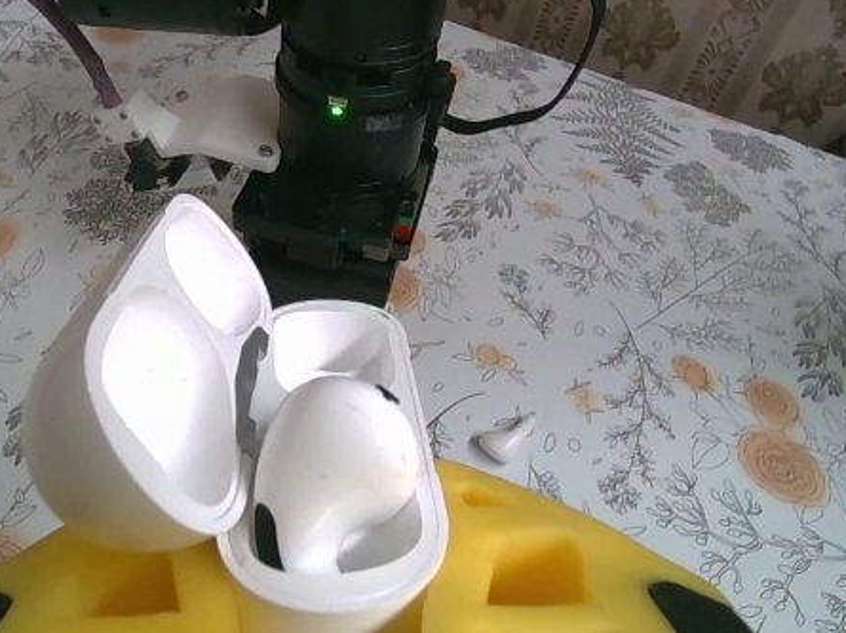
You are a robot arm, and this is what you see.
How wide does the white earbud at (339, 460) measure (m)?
0.015 meters.
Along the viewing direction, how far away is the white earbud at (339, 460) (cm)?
6.3 centimeters.
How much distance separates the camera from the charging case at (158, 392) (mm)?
67 millimeters.
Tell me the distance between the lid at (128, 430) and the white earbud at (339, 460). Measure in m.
0.018 meters.
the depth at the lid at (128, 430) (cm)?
5.7 centimeters.
